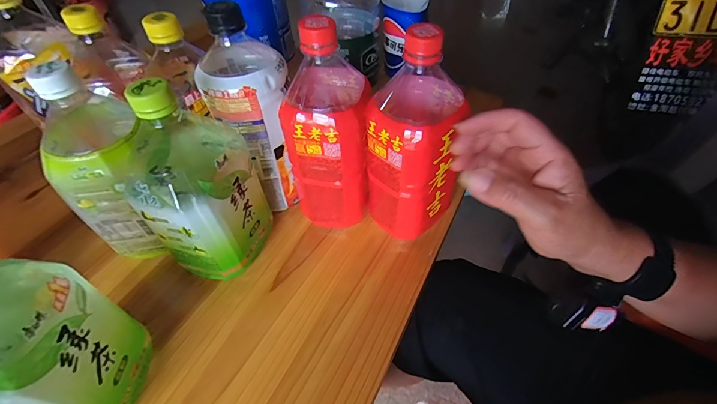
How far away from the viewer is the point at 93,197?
0.327 meters

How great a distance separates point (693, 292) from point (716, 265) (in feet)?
0.094

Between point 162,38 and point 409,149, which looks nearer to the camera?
point 409,149

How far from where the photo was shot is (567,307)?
28.2 centimetres

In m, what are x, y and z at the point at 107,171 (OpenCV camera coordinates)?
(-0.208, -0.026, 0.312)

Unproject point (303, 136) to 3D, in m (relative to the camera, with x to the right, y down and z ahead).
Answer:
(-0.047, -0.058, 0.319)

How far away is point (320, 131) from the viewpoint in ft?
1.021

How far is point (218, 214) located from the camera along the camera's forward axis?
1.018 ft

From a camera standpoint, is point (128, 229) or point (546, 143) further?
point (128, 229)

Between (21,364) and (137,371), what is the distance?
0.105 metres

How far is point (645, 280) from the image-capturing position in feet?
0.842

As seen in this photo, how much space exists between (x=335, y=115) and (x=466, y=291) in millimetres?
287

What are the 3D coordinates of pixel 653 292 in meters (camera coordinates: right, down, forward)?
(0.225, 0.069, 0.260)

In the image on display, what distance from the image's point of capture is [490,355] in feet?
1.362

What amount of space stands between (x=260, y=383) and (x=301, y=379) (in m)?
0.037

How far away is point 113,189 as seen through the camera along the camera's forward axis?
322mm

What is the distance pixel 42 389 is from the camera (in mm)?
224

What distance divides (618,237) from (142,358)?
38.7cm

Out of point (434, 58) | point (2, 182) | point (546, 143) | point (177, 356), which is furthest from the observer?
point (2, 182)

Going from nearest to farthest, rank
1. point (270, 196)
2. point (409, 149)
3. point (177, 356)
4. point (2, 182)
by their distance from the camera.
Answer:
point (409, 149), point (177, 356), point (270, 196), point (2, 182)

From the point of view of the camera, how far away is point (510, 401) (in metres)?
0.394

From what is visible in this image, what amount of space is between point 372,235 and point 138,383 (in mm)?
249

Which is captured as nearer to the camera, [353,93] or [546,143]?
[546,143]
